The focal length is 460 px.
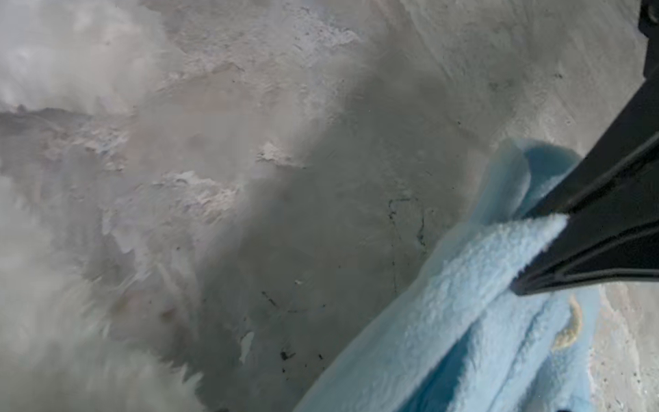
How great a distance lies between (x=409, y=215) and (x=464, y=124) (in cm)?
6.4

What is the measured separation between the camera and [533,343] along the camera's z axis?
15.4cm

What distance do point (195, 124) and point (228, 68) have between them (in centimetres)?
3.3

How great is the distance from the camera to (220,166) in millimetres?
219

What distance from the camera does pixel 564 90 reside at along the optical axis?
0.28 meters

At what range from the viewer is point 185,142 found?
0.22 metres

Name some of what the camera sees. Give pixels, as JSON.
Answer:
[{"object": "blue garment", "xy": [426, 383]}]

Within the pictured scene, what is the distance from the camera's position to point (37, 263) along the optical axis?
0.504 feet

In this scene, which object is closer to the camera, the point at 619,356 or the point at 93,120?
the point at 93,120

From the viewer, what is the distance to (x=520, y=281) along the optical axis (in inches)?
5.09

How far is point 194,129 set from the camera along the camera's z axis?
0.727 ft

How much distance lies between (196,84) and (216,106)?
0.01 m

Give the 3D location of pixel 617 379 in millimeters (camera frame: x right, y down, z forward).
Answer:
(153, 85, 232)

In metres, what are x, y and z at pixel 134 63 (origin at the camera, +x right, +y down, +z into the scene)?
(-0.067, -0.047, 0.170)

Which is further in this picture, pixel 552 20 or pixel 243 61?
pixel 552 20

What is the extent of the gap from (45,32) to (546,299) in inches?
7.27

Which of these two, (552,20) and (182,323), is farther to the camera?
(552,20)

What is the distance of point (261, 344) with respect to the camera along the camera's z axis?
7.96 inches
